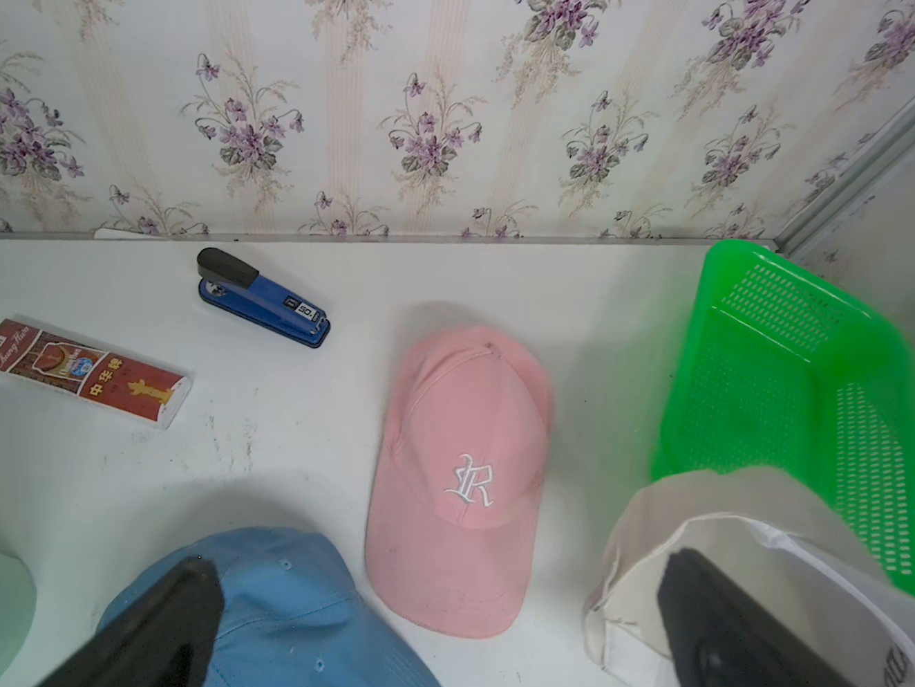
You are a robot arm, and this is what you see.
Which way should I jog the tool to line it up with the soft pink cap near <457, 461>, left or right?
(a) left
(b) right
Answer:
b
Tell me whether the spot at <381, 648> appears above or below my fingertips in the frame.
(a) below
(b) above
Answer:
a
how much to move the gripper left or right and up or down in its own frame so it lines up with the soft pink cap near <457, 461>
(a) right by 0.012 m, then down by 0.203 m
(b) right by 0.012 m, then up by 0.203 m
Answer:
a
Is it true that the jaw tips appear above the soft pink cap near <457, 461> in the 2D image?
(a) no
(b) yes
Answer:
a
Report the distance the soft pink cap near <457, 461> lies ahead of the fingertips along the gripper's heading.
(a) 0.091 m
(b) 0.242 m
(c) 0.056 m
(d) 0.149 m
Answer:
b
